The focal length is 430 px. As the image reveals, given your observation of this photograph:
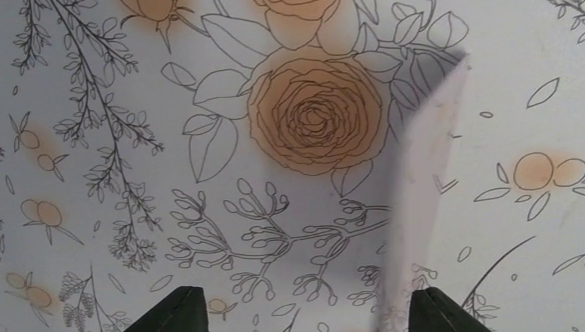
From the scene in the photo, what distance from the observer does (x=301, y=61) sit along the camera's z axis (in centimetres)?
11.6

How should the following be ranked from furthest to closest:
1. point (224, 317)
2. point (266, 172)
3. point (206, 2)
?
point (224, 317) > point (266, 172) > point (206, 2)

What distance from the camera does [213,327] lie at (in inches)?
6.95

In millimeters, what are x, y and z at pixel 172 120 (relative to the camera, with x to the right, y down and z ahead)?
(-36, -14, 130)

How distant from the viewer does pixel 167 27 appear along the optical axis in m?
0.12

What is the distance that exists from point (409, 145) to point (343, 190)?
0.082 ft

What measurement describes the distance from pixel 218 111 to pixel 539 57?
88mm

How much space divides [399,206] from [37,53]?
11.7 cm

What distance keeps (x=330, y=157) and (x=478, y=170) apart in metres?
0.04

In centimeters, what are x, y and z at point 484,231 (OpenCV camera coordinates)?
(6.1, 2.1, 13.6)

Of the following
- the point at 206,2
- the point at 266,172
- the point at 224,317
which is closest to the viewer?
the point at 206,2

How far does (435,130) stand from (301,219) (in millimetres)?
51

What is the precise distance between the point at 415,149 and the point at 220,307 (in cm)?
9.8

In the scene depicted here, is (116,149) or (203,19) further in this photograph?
(116,149)

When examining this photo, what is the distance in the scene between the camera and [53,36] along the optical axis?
122 millimetres

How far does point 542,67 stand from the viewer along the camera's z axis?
0.11 metres

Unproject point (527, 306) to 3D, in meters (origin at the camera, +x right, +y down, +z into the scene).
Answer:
(0.082, 0.049, 0.149)

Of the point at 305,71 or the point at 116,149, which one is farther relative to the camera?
the point at 116,149

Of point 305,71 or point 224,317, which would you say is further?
point 224,317

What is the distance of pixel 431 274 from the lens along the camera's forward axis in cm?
14.7

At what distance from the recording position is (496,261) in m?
0.14

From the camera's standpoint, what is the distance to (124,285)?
17.1cm

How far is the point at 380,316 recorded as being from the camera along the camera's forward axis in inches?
6.32
